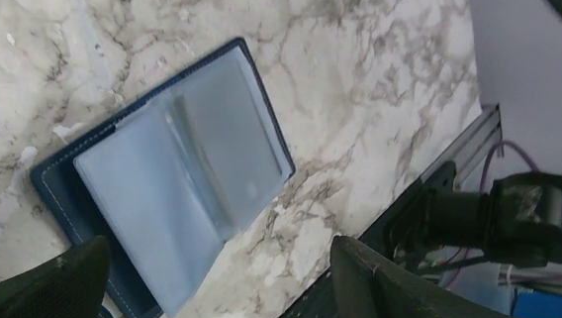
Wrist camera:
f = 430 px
Between point <446, 66> and point <328, 76>, what's closest to the camera?

Should be point <328, 76>.

Would you say point <181, 217> lies more than 0.5 meters from where the camera is? Write 1 for yes and 0 for no.

0

Give me the range from the camera to point <32, 57>.

Depth: 0.182 meters.

How far off is point <157, 312> from point <328, 76>?

Just about 0.234 meters.

